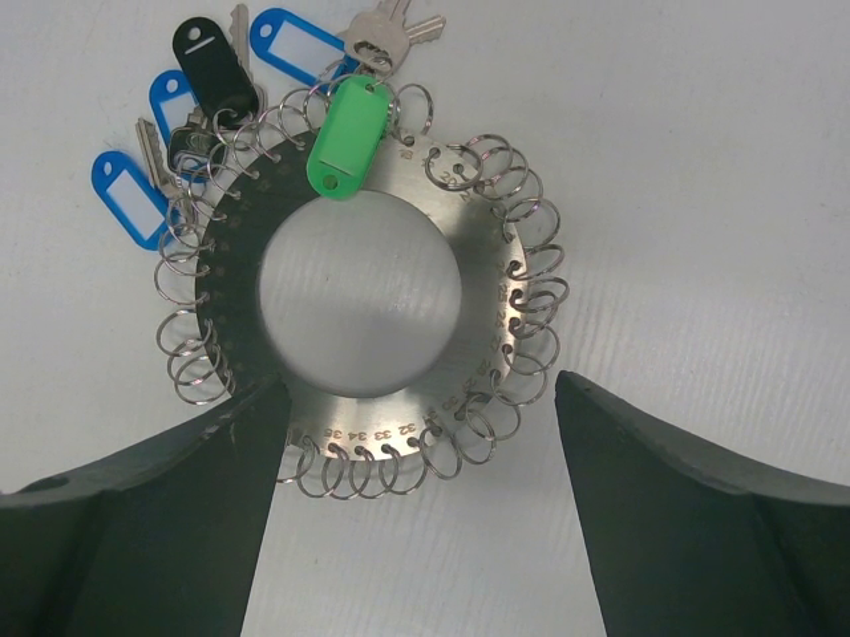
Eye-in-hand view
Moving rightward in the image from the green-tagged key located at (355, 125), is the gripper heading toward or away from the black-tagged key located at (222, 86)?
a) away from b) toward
a
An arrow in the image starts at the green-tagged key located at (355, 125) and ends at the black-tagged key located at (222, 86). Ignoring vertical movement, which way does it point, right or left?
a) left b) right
a
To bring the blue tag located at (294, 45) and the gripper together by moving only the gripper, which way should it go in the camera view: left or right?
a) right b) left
b
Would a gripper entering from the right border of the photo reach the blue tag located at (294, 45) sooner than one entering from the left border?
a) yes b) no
b
